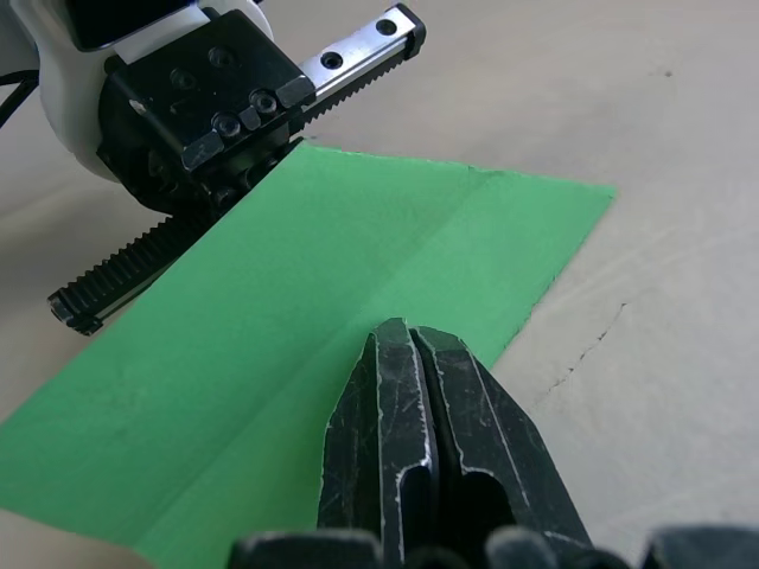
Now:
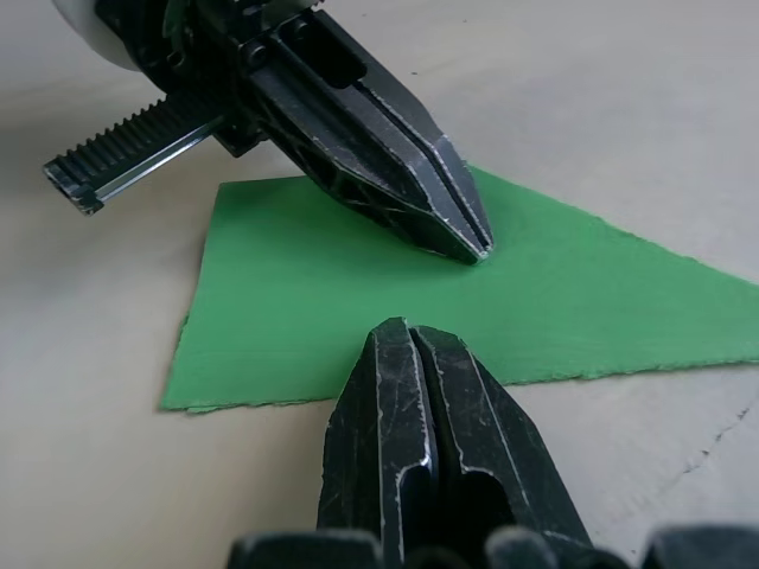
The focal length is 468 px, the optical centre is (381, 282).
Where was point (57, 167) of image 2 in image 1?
moved
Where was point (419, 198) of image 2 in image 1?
moved
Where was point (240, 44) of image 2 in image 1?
moved
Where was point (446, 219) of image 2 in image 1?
moved
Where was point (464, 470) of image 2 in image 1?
on the gripper
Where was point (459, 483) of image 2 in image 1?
on the gripper
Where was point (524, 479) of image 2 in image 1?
on the gripper
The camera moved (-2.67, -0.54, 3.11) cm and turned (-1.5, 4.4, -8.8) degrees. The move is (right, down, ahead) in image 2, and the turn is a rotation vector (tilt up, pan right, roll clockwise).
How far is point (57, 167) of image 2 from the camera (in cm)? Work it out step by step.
Match in image 1: it moved, so can't triangulate
Depth ≈ 11.6 cm
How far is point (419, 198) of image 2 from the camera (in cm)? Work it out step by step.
Match in image 1: it moved, so can't triangulate
Depth ≈ 11.1 cm
